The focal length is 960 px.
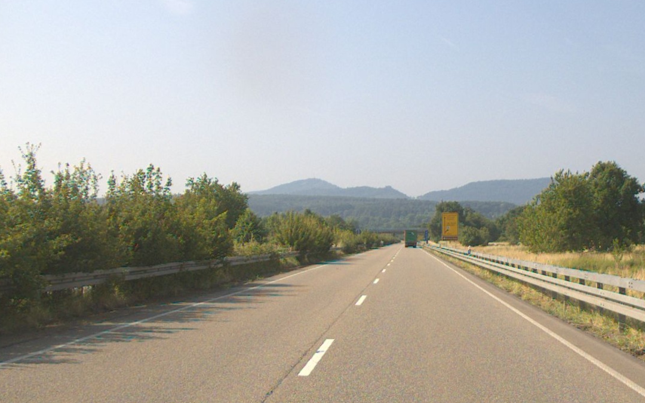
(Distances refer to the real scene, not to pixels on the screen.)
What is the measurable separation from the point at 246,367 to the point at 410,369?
195 centimetres

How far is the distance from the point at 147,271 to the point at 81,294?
574 centimetres

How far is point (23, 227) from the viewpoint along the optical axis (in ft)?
60.7

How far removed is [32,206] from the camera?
16672 millimetres

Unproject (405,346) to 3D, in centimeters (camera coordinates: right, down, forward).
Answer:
(120, 200, 1385)

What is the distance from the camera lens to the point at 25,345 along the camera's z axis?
13.9m

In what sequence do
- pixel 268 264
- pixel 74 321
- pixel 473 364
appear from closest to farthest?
pixel 473 364 → pixel 74 321 → pixel 268 264

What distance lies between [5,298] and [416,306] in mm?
9513

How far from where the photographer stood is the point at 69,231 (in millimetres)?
18955

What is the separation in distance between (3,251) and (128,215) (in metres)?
9.13

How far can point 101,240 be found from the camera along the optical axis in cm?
1919

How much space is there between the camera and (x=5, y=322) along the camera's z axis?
16428 millimetres

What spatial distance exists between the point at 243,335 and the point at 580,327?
6131 millimetres

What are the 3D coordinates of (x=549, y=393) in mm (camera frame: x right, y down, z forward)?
(2341, 1890, 9742)

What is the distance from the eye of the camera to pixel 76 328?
1646 centimetres

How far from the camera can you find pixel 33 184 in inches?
680

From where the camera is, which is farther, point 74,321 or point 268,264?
point 268,264

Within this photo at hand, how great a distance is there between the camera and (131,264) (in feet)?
78.8

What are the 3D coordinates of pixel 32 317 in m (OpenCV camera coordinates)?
(-5.08, 1.98, 17.66)

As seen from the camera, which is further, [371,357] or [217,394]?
[371,357]

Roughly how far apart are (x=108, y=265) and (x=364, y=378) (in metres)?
10.2

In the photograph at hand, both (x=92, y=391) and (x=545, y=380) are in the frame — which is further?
(x=545, y=380)

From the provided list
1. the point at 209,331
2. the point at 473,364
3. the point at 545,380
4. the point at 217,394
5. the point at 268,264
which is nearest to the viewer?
the point at 217,394
